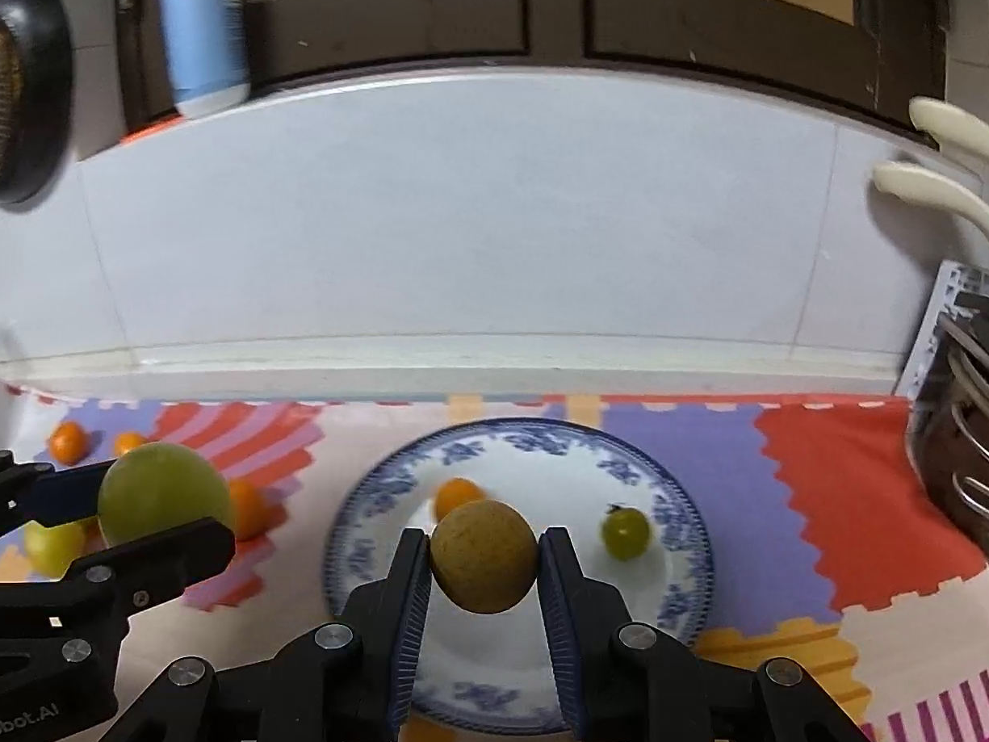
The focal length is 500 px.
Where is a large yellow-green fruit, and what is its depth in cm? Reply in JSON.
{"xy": [483, 543], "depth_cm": 10.0}
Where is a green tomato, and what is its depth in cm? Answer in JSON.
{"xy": [155, 488], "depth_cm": 12.3}
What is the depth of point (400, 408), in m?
0.372
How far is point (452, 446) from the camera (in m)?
0.337
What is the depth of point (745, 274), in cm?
31.4
